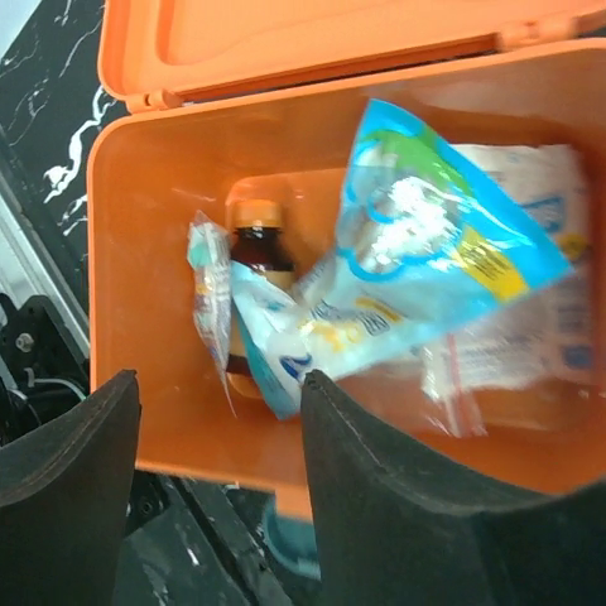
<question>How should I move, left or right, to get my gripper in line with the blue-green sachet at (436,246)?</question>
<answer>Right, no doubt.</answer>
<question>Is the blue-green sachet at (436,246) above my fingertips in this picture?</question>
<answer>Yes.</answer>
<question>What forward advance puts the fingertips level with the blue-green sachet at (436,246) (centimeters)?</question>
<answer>Still 7 centimeters.</answer>
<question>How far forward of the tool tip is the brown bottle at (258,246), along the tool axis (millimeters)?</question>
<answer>The brown bottle at (258,246) is 145 millimeters ahead.</answer>
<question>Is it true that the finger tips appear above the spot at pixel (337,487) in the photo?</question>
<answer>Yes.</answer>
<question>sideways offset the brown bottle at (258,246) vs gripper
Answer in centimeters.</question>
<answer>That's 2 centimeters right.</answer>
